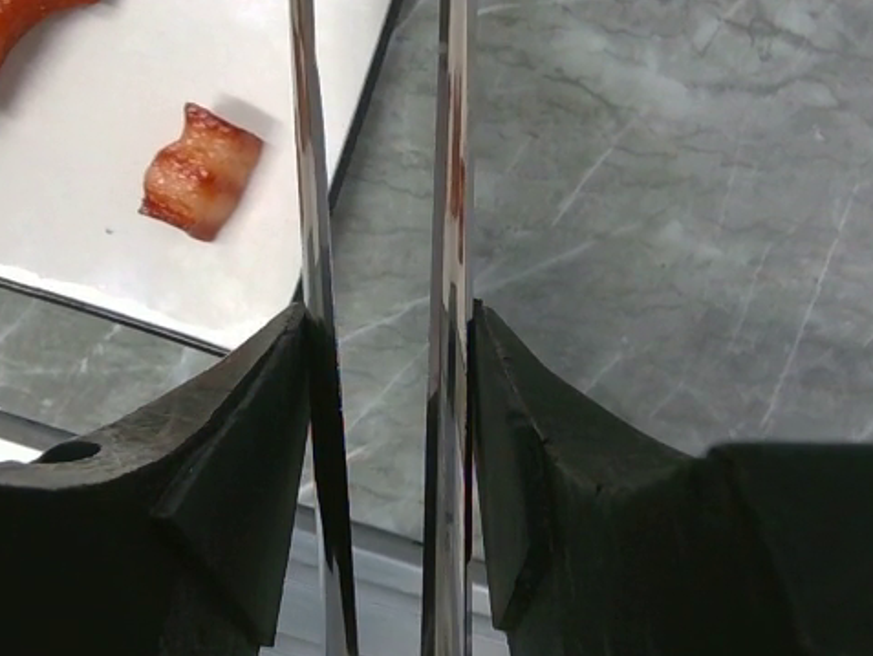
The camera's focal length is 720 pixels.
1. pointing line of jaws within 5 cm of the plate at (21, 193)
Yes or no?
No
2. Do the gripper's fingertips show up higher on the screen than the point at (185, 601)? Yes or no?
Yes.
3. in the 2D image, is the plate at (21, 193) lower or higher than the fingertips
The plate at (21, 193) is higher in the 2D image.
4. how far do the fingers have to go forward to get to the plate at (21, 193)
The plate at (21, 193): 6.1 cm.
